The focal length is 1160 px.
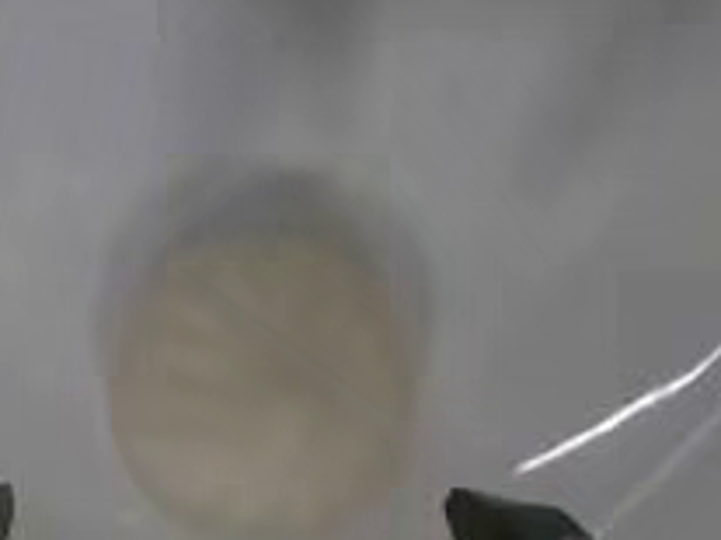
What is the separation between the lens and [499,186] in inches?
13.00

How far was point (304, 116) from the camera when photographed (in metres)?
0.315

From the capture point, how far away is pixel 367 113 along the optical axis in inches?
12.55

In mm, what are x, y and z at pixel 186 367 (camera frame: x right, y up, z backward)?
(-49, -27, -315)

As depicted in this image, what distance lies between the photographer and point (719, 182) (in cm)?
34.5

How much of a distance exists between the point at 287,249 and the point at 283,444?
0.179 feet

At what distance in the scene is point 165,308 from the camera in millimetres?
312

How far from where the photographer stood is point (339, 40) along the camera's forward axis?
1.031ft

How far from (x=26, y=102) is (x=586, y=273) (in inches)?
6.43

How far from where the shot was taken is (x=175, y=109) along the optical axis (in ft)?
1.004

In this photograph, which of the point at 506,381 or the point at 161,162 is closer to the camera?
the point at 161,162

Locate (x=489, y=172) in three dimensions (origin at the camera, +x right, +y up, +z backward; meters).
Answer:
(0.034, 0.027, -0.329)

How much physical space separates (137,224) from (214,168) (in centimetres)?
2.6

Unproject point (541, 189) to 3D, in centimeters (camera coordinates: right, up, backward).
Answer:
(4.9, 2.2, -33.3)

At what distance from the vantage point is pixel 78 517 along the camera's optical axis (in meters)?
0.313

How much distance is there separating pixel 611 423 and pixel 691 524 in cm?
4.1

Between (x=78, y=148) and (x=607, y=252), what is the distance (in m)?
0.151

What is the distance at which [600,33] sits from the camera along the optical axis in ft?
1.084

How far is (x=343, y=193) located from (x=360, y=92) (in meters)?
0.028
